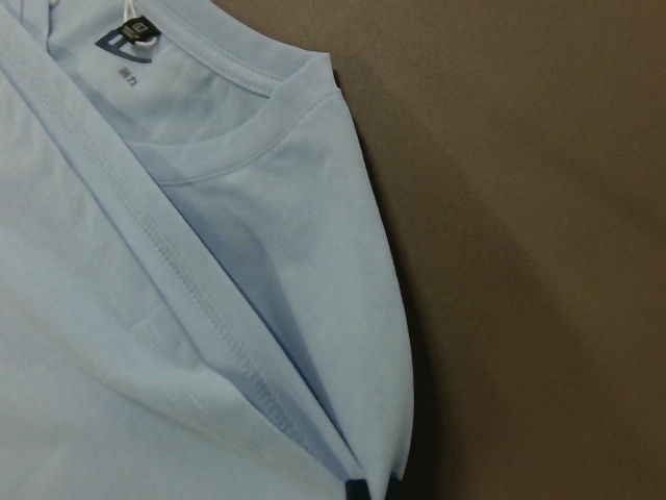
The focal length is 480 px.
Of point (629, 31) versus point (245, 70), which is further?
point (245, 70)

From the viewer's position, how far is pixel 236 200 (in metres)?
0.213

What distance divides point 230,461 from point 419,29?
0.189 metres

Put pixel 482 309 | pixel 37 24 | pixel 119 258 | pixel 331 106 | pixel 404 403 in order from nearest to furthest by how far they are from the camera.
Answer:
pixel 404 403, pixel 482 309, pixel 331 106, pixel 119 258, pixel 37 24

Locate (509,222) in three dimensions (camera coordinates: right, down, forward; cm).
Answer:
(6.7, -1.0, 18.3)

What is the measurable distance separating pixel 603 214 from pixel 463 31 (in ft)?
0.293

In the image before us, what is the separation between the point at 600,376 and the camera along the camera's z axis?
17.1 cm

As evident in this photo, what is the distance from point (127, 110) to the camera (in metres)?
0.231

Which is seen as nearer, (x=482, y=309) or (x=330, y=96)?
(x=482, y=309)

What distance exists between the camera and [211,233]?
215 millimetres

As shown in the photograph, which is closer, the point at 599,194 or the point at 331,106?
the point at 599,194

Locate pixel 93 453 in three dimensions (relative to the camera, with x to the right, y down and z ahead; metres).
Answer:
(-0.104, 0.088, 0.207)

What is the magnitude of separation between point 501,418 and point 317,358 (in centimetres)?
7.1

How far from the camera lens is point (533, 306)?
179 millimetres

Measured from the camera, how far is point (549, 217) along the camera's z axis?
0.180m

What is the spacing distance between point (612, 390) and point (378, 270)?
0.305 ft

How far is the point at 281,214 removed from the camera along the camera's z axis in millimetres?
207

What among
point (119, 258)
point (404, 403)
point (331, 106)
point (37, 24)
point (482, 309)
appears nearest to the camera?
point (404, 403)

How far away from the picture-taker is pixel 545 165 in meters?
0.182

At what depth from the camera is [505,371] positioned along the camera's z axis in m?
0.180

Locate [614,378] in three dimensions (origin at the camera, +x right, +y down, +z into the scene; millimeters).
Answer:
(99, 46, 170)

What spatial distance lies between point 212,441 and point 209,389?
0.068 ft

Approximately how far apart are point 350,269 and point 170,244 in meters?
0.086
